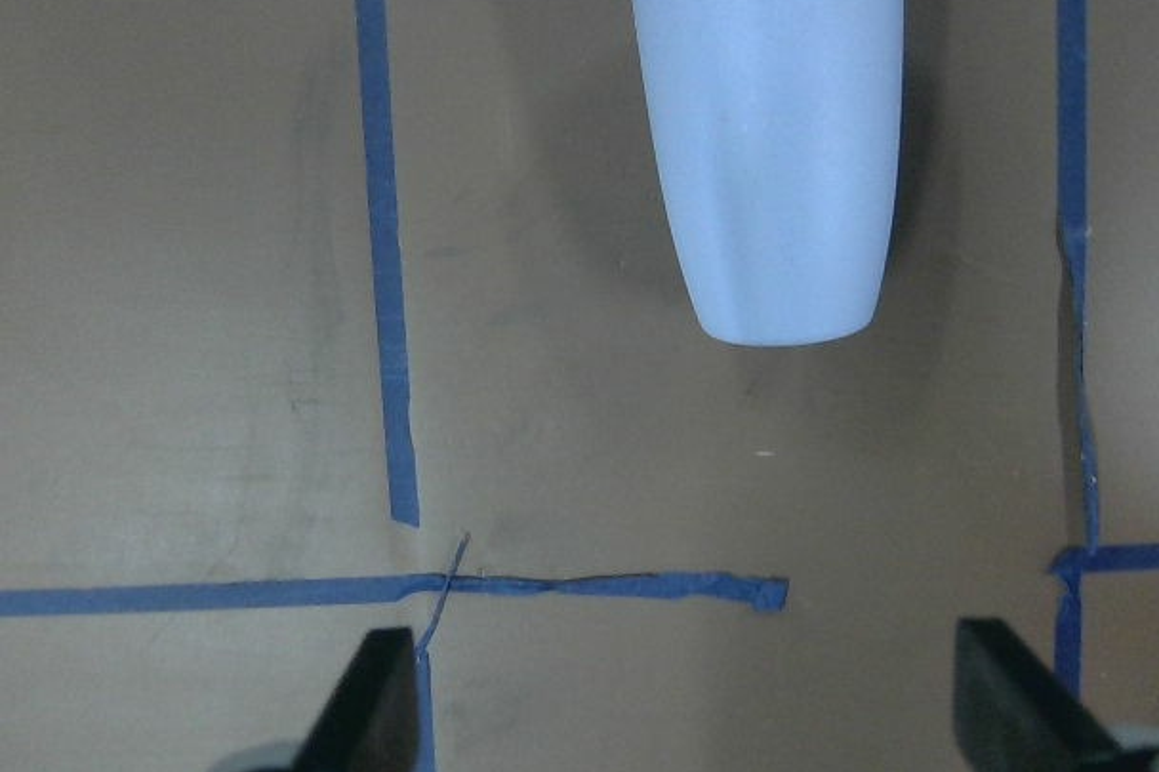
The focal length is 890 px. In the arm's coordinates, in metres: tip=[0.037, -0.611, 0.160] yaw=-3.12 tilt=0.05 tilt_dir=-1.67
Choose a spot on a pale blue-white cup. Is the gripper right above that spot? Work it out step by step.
Pale blue-white cup: pixel (772, 44)
Spot straight below the gripper: (649, 463)
Offset right in the picture ≈ 0.031 m
Offset up in the picture ≈ 0.126 m
Picture right, in the arm's axes = (cos(yaw), sin(yaw)) = (cos(-3.12), sin(-3.12)) = (-1.000, -0.022)
Picture up, in the arm's axes = (-sin(yaw), cos(yaw)) = (0.022, -1.000)
Move = offset right * picture right + offset up * picture up = 0.031 * (-1.000, -0.022) + 0.126 * (0.022, -1.000) = (-0.028, -0.127) m
Target = tip + move = (0.037, -0.611) + (-0.028, -0.127) = (0.009, -0.738) m
Distance to move = sqrt((-0.028)^2 + (-0.127)^2) = 0.130 m
Lined up (within 0.02 m)? 0.130 >= 0.02, so no
